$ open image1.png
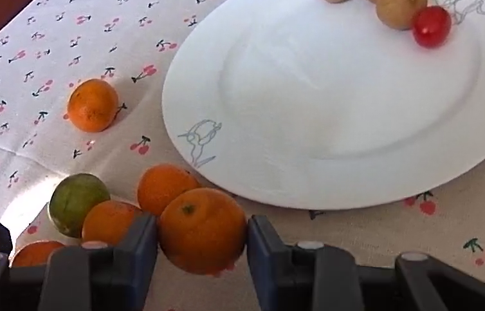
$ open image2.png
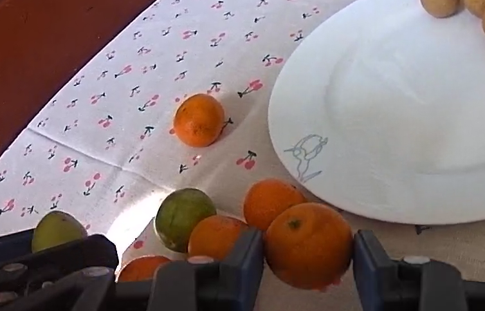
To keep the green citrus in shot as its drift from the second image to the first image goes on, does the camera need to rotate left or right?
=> left
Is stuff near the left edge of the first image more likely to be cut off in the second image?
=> no
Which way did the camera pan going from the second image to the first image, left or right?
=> right
